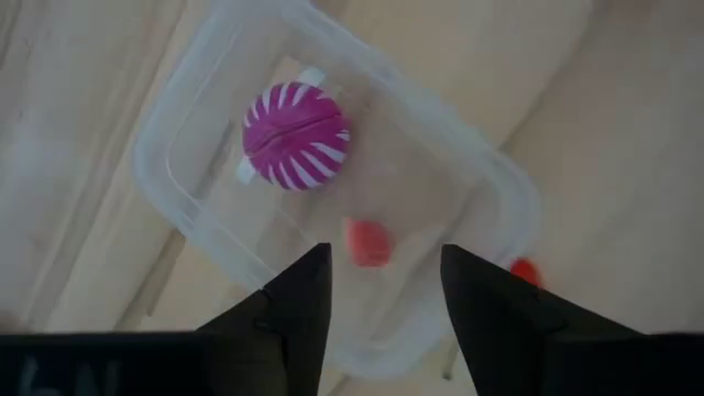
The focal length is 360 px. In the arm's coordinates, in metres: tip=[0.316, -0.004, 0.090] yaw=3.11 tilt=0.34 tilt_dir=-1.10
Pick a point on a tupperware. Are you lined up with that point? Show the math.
Tupperware: at (483, 188)
Where the gripper would land: (401, 226)
Error right in the image ~ 0.044 m
Error up in the image ~ 0.022 m
Image right, in the arm's axes = (cos(yaw), sin(yaw)) = (cos(3.11), sin(3.11)) = (-1.000, 0.032)
Image up, in the arm's axes = (-sin(yaw), cos(yaw)) = (-0.032, -1.000)
Move = error right * image right + error up * image up = 0.044 * (-1.000, 0.032) + 0.022 * (-0.032, -1.000) = (-0.045, -0.021) m
Goal = tip + move = (0.316, -0.004) + (-0.045, -0.021) = (0.271, -0.025) m
Distance to move = sqrt((-0.045)**2 + (-0.021)**2) = 0.050 m
Lined up (within 0.02 m)? 0.050 >= 0.02, so no
